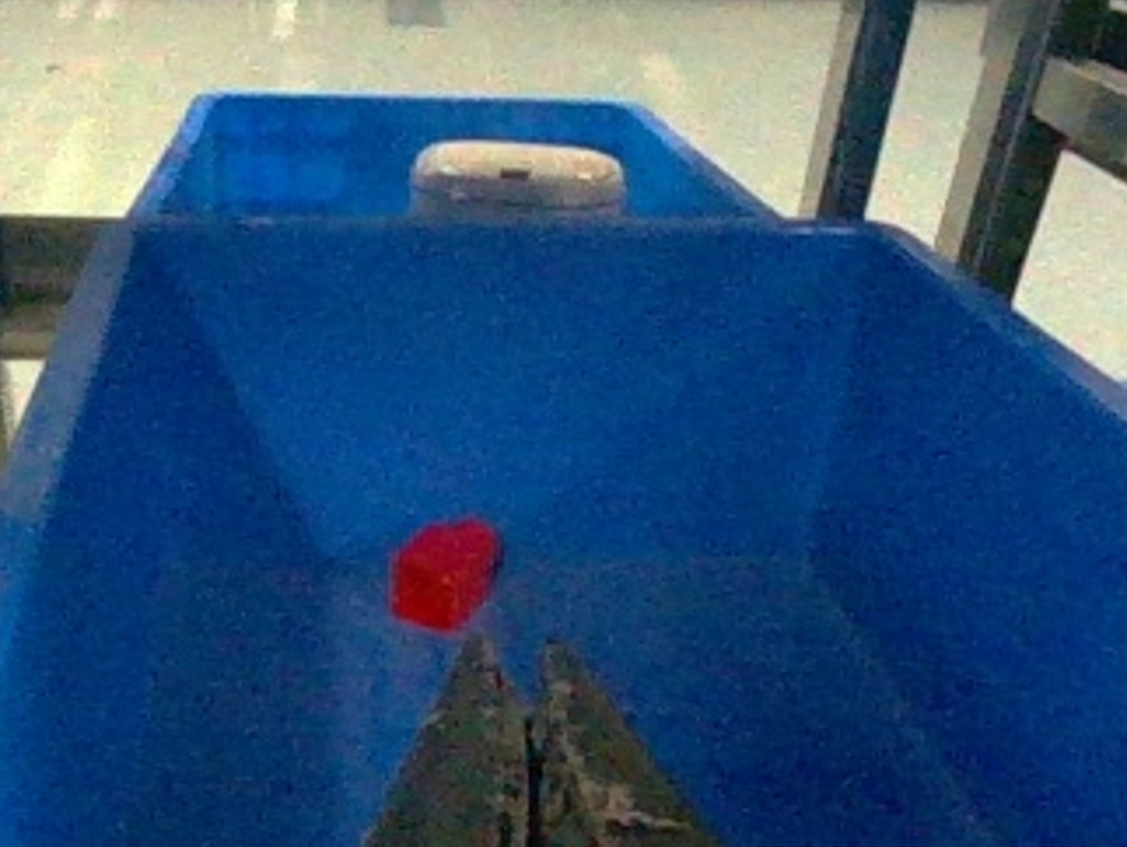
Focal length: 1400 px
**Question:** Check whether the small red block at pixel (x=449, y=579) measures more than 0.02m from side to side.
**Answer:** Yes.

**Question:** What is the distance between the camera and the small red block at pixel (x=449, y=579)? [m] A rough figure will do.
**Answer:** It's 0.62m away.

